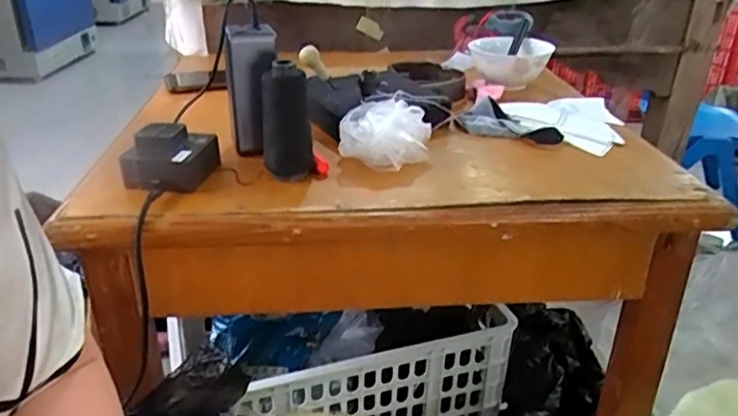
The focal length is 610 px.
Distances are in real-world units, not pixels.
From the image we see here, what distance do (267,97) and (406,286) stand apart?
222 millimetres

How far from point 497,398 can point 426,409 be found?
118 mm

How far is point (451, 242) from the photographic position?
1.824ft

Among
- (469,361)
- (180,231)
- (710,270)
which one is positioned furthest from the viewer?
(710,270)

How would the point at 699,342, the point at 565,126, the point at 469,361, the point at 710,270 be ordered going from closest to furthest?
the point at 565,126 → the point at 469,361 → the point at 699,342 → the point at 710,270

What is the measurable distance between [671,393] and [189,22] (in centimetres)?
107.8

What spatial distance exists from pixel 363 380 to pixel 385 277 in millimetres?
322

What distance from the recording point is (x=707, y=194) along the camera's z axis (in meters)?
0.569

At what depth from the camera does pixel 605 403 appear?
2.394 ft

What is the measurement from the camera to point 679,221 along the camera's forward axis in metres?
0.560

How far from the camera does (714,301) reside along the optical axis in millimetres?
1193

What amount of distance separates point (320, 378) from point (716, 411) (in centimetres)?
66.7

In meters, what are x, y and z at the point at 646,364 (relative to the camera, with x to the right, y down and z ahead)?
(0.312, 0.175, 0.680)

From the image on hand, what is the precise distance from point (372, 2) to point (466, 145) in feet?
1.743

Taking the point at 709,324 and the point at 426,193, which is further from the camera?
the point at 709,324

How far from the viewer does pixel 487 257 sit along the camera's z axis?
1.852 feet

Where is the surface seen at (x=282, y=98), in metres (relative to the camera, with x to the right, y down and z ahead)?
(-0.082, -0.103, 0.569)

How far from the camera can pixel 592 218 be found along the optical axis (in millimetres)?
552

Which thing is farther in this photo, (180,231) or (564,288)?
(564,288)

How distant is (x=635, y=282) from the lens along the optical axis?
593mm

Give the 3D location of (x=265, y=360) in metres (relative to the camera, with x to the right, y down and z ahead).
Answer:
(-0.146, 0.214, 0.852)

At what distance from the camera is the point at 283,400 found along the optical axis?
32.26 inches
